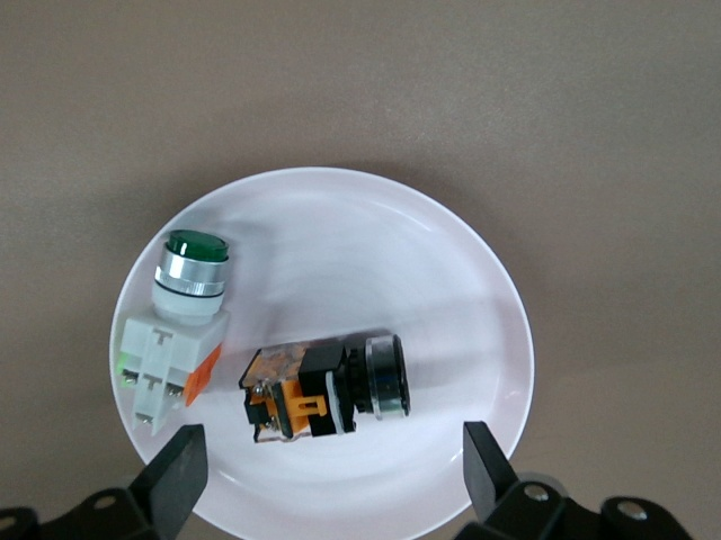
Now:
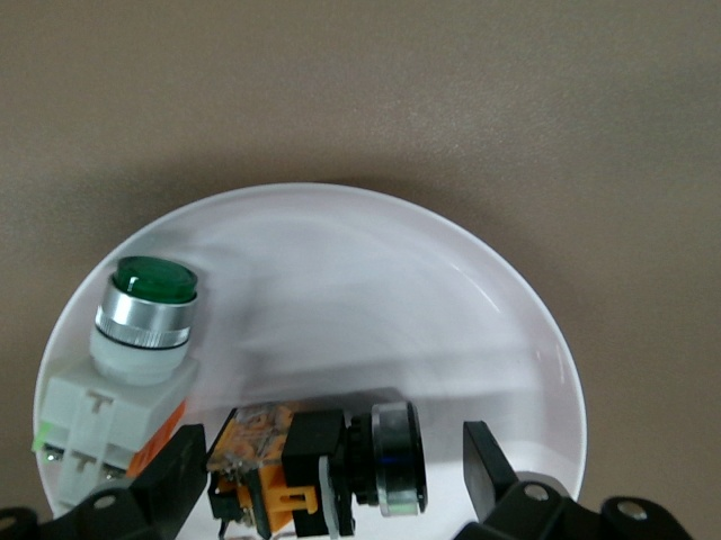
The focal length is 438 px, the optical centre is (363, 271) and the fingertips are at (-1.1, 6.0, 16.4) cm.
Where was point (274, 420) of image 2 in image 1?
[290, 354]
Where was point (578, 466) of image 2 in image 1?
[528, 389]
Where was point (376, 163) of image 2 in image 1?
[362, 150]
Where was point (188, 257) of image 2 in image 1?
[220, 229]
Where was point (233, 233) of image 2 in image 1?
[255, 209]
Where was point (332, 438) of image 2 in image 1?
[336, 360]
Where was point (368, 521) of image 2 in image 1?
[367, 425]
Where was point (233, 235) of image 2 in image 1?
[255, 211]
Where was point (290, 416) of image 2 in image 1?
[303, 351]
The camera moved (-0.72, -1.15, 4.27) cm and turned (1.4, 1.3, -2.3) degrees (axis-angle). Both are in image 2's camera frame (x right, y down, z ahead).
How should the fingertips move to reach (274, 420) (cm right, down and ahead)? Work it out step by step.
Same point in image 1: (290, 354)
Lens distortion: small
Without the rotation = (290, 354) rotated by (-1.4, -1.3, 2.3) degrees = (276, 362)
Shift in y = 362 - 420 = -58 px
Pixels from centre = 362 - 271 = 91 px
Depth = (focal length * move down - pixels from centre * move ahead) / shift = (438 * (-1.15) - 91 * 4.27) / (-58) = (-503.7 - 388.57) / (-58) = -892.27 / (-58) = 15.4 cm
Right of the camera = (x - centre x) * depth / focal length = (274 - 363) * 15.4 / 438 = -3.1 cm
Down from the camera = (y - centre y) * depth / focal length = (420 - 271) * 15.4 / 438 = 5.2 cm
From the fingertips = (right, down, depth) - fingertips = (-3.1, 5.2, 15.4) - (-1.1, 6.0, 16.4) = (-2.0, -0.8, -1.0) cm
Would closing now pinch that exact spot? maybe
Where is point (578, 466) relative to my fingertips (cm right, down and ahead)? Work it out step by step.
Same point in image 1: (528, 389)
Lens distortion: small
Without the rotation = (528, 389) rotated by (-1.4, -1.3, 2.3) degrees = (513, 406)
Shift in x = 513 - 578 = -65 px
Pixels from centre = 513 - 363 = 150 px
Depth = (focal length * move right - pixels from centre * move ahead) / shift = (438 * (-0.72) - 150 * 4.27) / (-65) = (-315.36 - 640.5) / (-65) = -955.86 / (-65) = 14.7 cm
Right of the camera = (x - centre x) * depth / focal length = (578 - 363) * 14.7 / 438 = 7.2 cm
Down from the camera = (y - centre y) * depth / focal length = (466 - 271) * 14.7 / 438 = 6.5 cm
From the fingertips = (right, down, depth) - fingertips = (7.2, 6.5, 14.7) - (-1.1, 6.0, 16.4) = (8.3, 0.5, -1.7) cm
Would closing now pinch that exact spot? no
